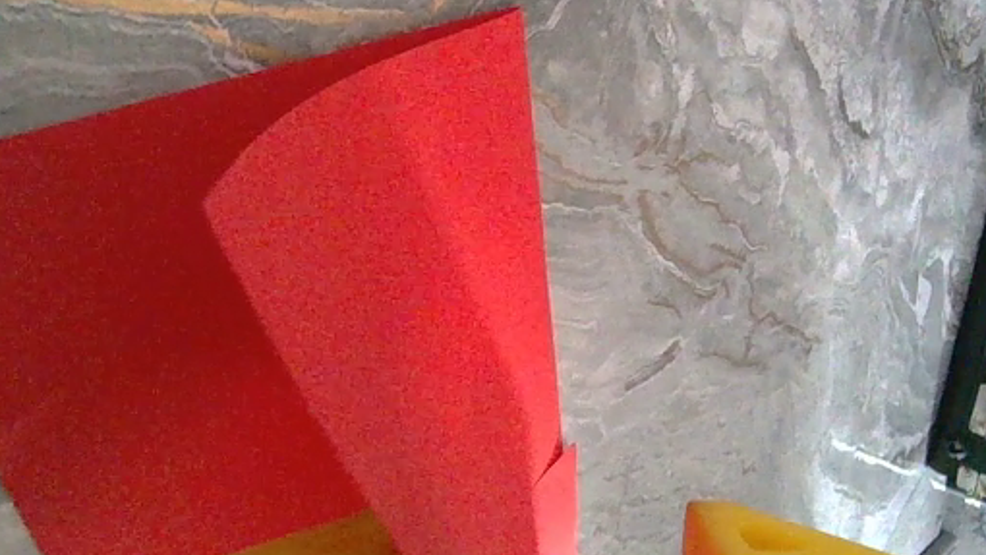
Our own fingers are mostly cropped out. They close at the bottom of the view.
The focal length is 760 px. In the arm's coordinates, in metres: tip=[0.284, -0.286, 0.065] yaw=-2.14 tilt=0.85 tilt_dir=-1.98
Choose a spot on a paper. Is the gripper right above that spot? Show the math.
Paper: at (399, 298)
Going straight down, the gripper lands at: (324, 408)
Error right in the image ~ 0.005 m
Error up in the image ~ 0.021 m
Image right, in the arm's axes = (cos(yaw), sin(yaw)) = (cos(-2.14), sin(-2.14)) = (-0.539, -0.842)
Image up, in the arm's axes = (-sin(yaw), cos(yaw)) = (0.842, -0.539)
Move = error right * image right + error up * image up = 0.005 * (-0.539, -0.842) + 0.021 * (0.842, -0.539) = (0.015, -0.016) m
Goal = tip + move = (0.284, -0.286) + (0.015, -0.016) = (0.299, -0.302) m
Distance to move = sqrt(0.015**2 + (-0.016)**2) = 0.022 m
Lined up (within 0.02 m)? 0.022 >= 0.02, so no
